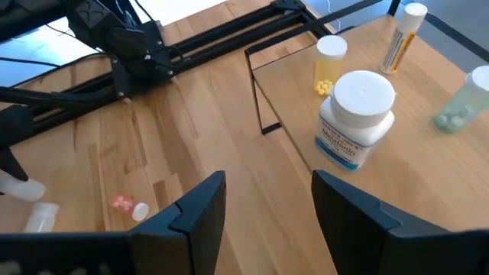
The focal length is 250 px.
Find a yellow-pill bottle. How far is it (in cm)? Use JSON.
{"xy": [331, 46], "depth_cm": 22.2}
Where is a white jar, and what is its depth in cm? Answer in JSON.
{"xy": [355, 121], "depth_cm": 16.6}
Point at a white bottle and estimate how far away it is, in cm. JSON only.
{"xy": [41, 221], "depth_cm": 39.2}
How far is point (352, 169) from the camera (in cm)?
22.0
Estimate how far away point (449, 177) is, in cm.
21.2
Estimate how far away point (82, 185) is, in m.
0.427
